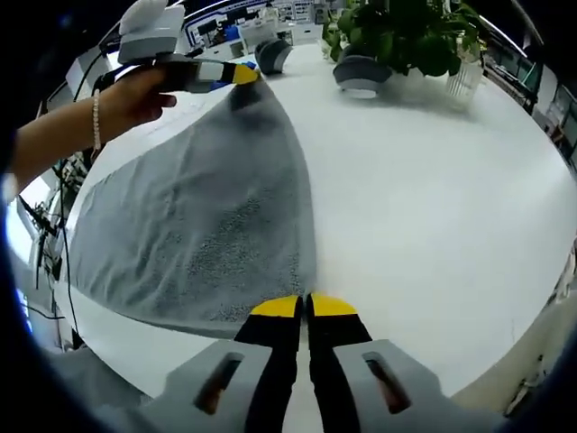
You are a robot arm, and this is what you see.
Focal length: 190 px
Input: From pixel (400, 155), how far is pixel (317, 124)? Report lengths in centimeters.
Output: Roughly 13.0 centimeters in a straight line.
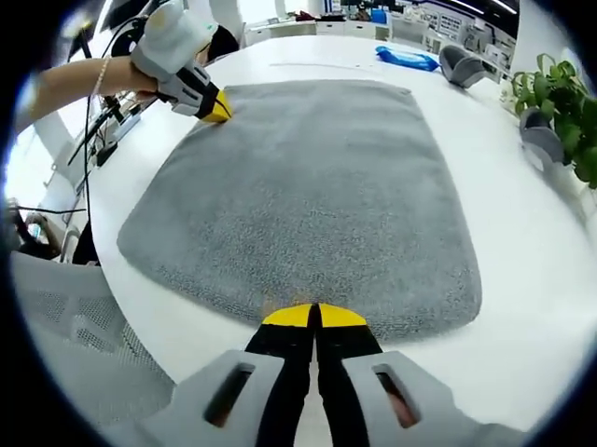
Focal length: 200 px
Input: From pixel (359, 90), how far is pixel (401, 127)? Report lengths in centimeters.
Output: Roughly 11.6 centimeters in a straight line.
